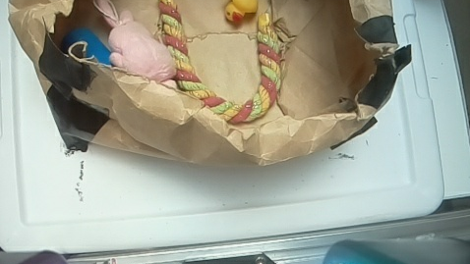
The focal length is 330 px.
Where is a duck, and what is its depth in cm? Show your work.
Position in the image: (242, 4)
Edges: (229, 3), (257, 2)
Size in pixels = √((257 − 229)² + (3 − 2)²) = 28 px
True size ≈ 2.5 cm
Depth = focal length × true size ÷ size in pixels = 330 × 2.5 ÷ 28 = 29.5 cm
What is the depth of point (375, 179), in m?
0.30
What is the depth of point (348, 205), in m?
0.30
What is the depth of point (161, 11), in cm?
28.2
